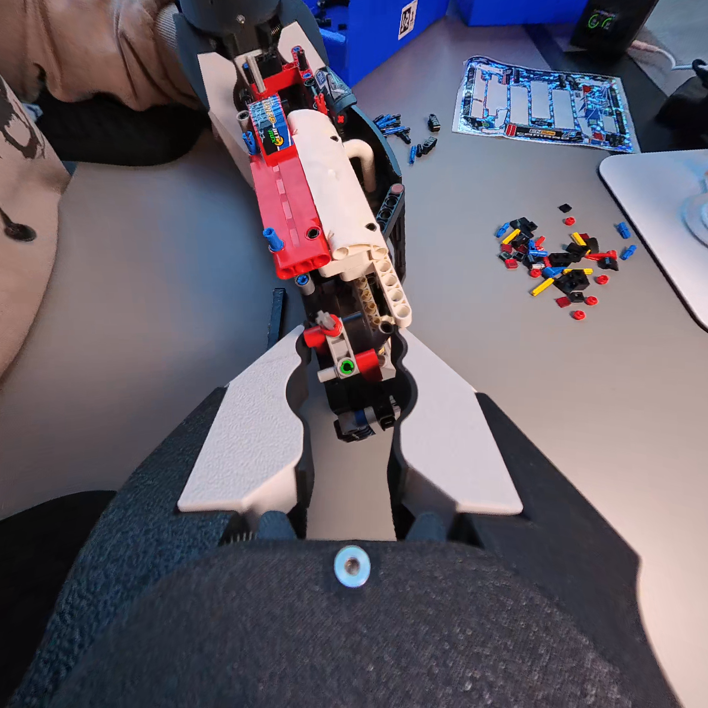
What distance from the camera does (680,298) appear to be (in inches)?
9.71

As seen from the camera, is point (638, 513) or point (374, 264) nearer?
point (374, 264)

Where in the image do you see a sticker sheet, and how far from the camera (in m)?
(539, 101), 0.370 m

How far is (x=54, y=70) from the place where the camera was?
0.974 ft

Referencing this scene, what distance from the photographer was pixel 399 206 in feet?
0.485

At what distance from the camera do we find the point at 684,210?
28.0 cm

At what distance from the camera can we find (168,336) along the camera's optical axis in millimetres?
239

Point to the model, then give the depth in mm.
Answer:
(302,198), 129 mm

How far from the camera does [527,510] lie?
0.202ft

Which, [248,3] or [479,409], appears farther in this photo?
[248,3]

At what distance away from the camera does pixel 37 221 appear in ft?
0.885

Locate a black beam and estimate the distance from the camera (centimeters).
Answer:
(277, 314), 23.8 centimeters

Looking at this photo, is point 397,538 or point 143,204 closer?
point 397,538

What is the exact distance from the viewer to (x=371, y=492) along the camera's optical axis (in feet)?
0.622

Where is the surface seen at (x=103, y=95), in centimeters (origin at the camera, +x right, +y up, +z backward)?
(-27.4, 28.4, -33.1)

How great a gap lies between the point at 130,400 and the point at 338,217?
0.202 meters

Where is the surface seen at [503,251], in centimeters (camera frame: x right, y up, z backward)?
(13.4, 9.2, -26.9)

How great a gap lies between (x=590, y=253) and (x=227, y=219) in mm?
335

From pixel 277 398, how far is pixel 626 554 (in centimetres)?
22.2

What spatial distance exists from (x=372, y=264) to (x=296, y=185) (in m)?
0.050
